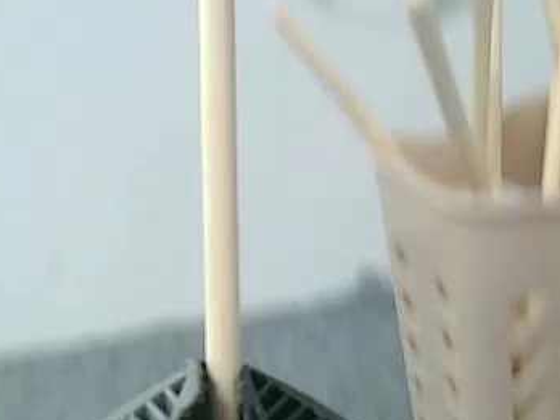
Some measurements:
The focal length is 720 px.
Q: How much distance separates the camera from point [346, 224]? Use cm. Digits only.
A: 48.4
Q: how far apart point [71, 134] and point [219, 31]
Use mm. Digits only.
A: 355
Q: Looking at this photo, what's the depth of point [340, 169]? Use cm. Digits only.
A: 46.9
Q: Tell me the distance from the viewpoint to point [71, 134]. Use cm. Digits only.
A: 45.8
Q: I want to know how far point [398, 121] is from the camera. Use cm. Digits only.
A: 45.9
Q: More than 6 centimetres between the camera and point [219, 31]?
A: yes
